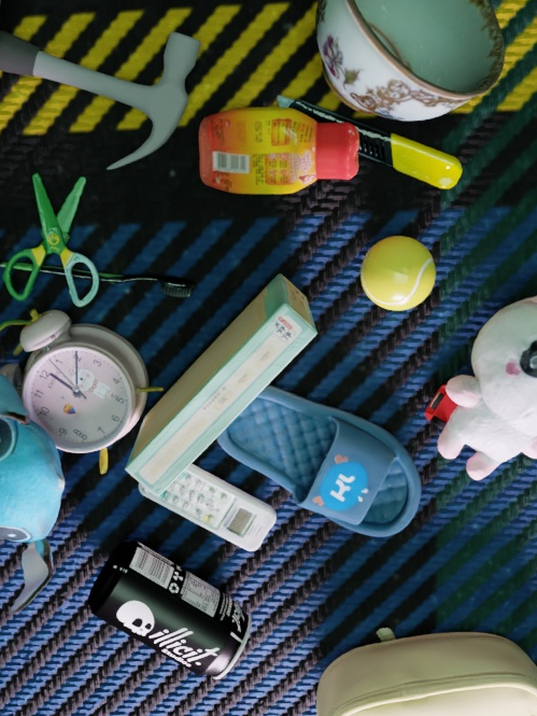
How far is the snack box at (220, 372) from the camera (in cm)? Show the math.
Edge pixels: (305, 296), (133, 476)
Real size across the line of sight ≈ 21.7 cm
Apparent size = √((305 - 133)² + (476 - 296)²) = 249 px
Focal length ≈ 990 px
Distance from the camera = focal length × real size / apparent size = 990 × 21.7 / 249 = 86.3 cm
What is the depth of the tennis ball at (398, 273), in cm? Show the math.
Edge pixels: (359, 274), (436, 274)
Real size across the line of sight ≈ 6.8 cm
Apparent size = 436 - 359 = 77 px
Distance from the camera = focal length × real size / apparent size = 990 × 6.8 / 77 = 87.4 cm
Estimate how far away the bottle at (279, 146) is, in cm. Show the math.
Edge pixels: (198, 151), (358, 151)
Real size across the line of sight ≈ 13.6 cm
Apparent size = 358 - 198 = 160 px
Distance from the camera = focal length × real size / apparent size = 990 × 13.6 / 160 = 84.2 cm
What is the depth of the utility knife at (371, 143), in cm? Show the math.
Edge pixels: (277, 102), (460, 178)
Real size across the line of sight ≈ 17.2 cm
Apparent size = √((460 - 277)² + (178 - 102)²) = 198 px
Distance from the camera = focal length × real size / apparent size = 990 × 17.2 / 198 = 86.0 cm
